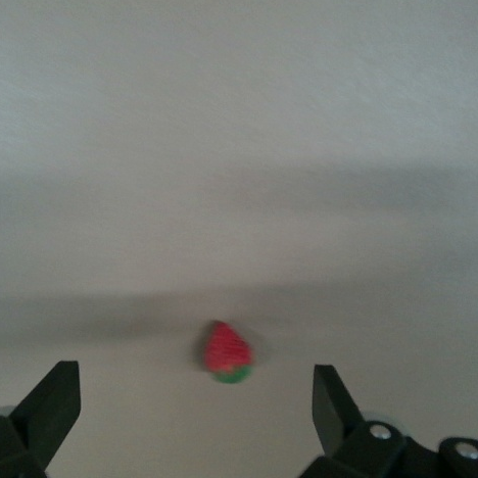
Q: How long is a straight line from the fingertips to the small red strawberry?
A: roughly 89 millimeters
